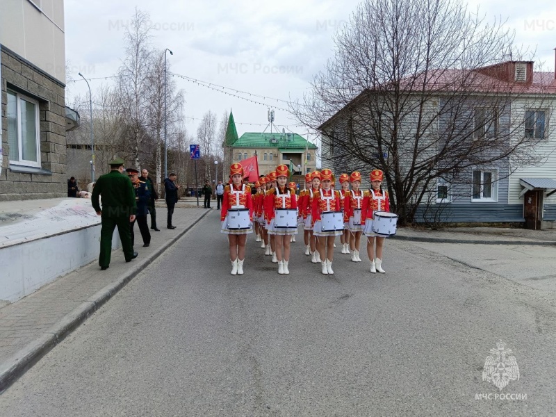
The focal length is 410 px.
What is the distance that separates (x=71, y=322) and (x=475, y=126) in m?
15.3

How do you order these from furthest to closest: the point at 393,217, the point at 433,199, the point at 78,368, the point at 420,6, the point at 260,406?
1. the point at 433,199
2. the point at 420,6
3. the point at 393,217
4. the point at 78,368
5. the point at 260,406

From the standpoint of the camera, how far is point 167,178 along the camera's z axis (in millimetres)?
14750

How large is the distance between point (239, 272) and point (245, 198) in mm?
1365

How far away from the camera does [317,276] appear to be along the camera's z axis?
7.45 meters

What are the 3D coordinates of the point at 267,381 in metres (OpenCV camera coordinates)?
(-0.09, 1.40, 3.32)

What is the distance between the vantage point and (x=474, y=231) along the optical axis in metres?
17.0

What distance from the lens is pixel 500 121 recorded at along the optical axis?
16.3m

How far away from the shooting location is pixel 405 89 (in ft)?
52.3

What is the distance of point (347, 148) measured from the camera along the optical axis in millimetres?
16938

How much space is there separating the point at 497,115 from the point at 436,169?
290 centimetres

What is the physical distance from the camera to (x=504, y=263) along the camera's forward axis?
929 cm

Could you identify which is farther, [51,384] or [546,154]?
[546,154]

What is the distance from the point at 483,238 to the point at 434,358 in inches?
472

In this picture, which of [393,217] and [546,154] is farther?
[546,154]

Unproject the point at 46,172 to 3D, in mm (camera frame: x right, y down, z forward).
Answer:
(-5001, -772, 8867)

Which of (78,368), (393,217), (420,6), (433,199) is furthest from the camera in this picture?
(433,199)

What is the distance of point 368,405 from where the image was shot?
9.72ft

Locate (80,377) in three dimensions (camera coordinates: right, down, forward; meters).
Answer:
(-1.64, 1.40, 3.42)

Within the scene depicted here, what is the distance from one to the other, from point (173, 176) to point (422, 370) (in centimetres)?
1232

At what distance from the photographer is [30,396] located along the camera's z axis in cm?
310

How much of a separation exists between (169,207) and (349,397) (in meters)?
12.3

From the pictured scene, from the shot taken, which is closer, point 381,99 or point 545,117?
point 381,99
